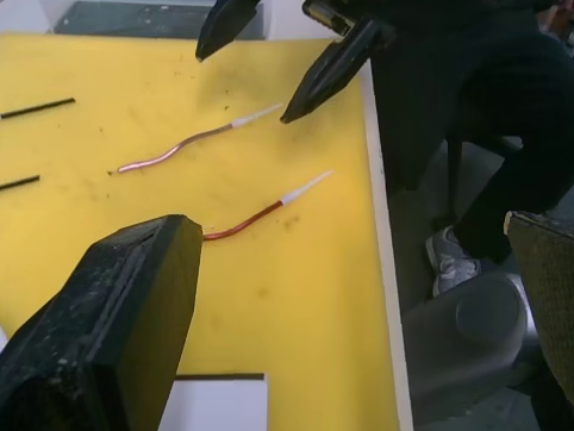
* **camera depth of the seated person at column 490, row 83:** 85.6 cm
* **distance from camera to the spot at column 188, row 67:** 37.5 cm
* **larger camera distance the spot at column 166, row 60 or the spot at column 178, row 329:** the spot at column 166, row 60
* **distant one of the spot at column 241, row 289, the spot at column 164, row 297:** the spot at column 241, row 289
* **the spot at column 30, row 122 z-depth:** 32.5 cm
